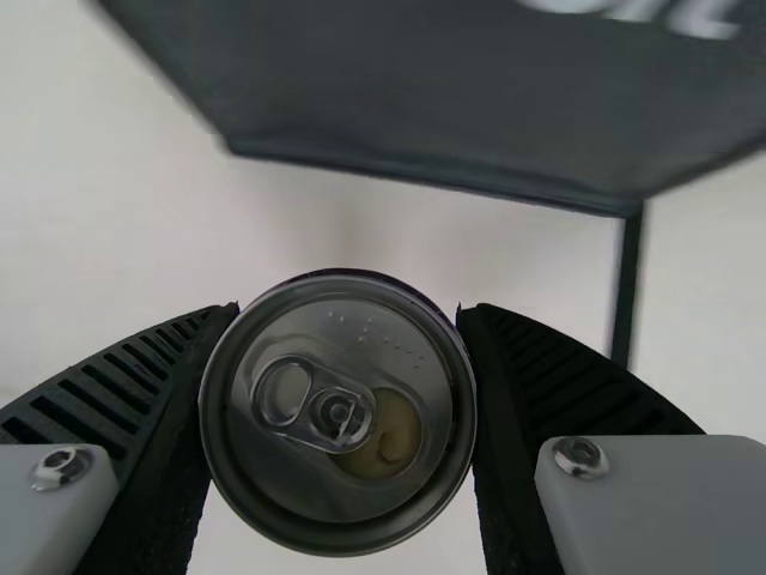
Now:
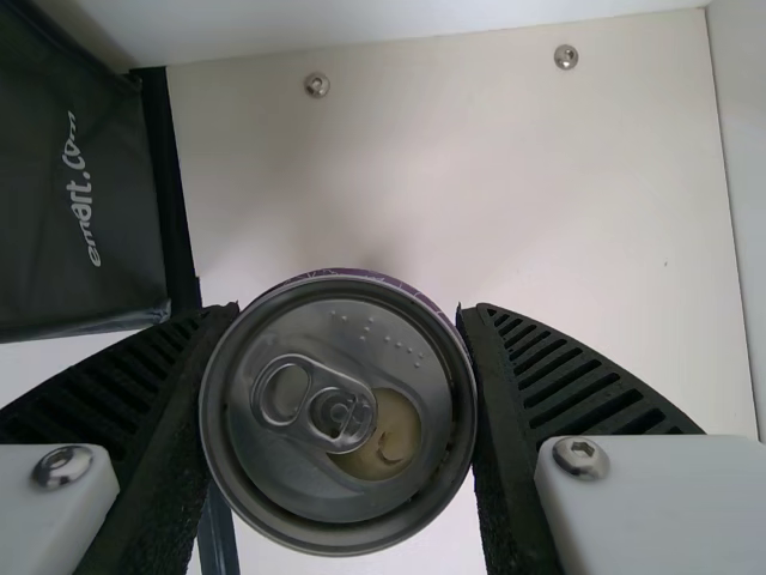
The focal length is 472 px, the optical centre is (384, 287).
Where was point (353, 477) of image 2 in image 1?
moved
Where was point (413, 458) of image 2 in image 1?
moved
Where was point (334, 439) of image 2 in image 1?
moved
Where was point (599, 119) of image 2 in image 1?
out of view
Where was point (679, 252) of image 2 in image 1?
out of view
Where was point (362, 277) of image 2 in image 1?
moved
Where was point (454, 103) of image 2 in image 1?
out of view
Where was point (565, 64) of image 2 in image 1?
out of view
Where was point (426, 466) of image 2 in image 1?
moved
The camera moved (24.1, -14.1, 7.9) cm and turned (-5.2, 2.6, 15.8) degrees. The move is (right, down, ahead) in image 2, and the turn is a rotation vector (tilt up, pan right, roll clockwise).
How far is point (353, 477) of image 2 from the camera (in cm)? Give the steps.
Same point in image 1: it moved, so can't triangulate
Estimated depth ≈ 9.2 cm
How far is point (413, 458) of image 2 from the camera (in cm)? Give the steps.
Same point in image 1: it moved, so can't triangulate
Estimated depth ≈ 9.3 cm
